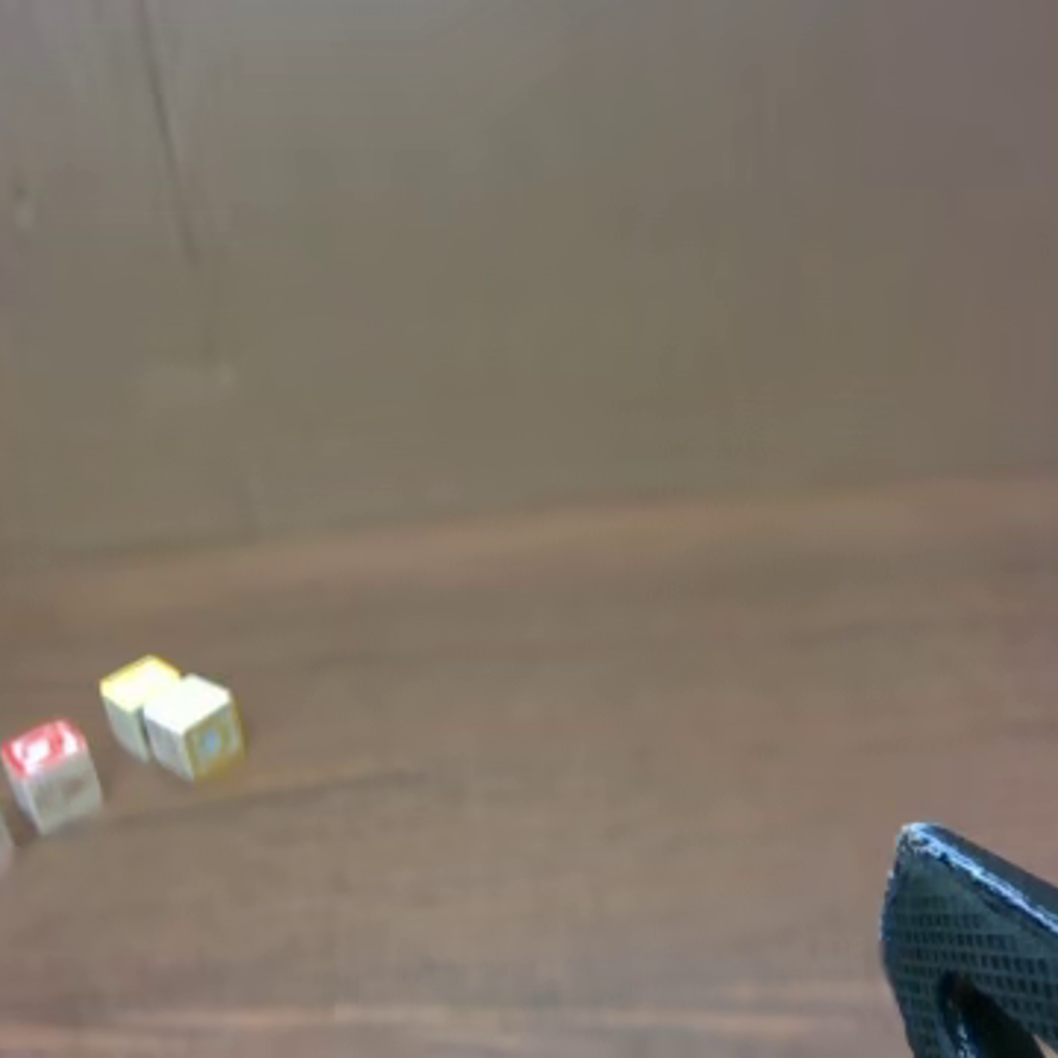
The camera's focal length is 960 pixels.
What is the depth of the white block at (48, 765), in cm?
41.3
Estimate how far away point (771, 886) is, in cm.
32.7
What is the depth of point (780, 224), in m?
0.55
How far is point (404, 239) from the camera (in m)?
0.57
